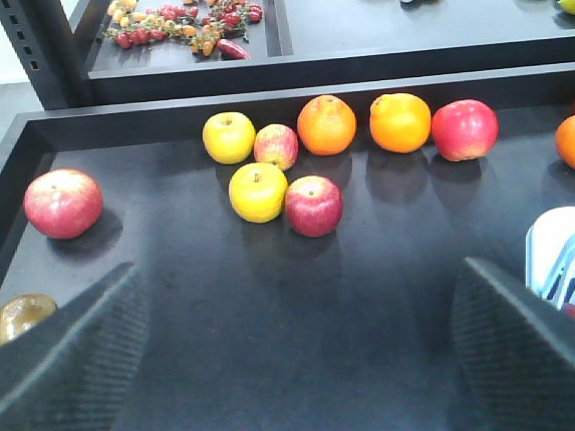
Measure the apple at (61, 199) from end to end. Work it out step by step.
True span ≈ 9.0 cm
Edge pixels: (38, 177), (89, 227)
Span in the image = √((89 - 38)² + (227 - 177)²) = 71 px
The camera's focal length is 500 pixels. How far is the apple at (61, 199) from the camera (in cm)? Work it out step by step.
Depth = focal length × true span / span in the image = 500 × 9.0 / 71 = 63.4 cm
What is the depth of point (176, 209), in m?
0.709
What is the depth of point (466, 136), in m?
0.705
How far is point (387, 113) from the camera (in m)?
0.732
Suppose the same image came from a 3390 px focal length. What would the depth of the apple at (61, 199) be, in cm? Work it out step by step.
Depth = focal length × true span / span in the image = 3390 × 9.0 / 71 = 429.7 cm
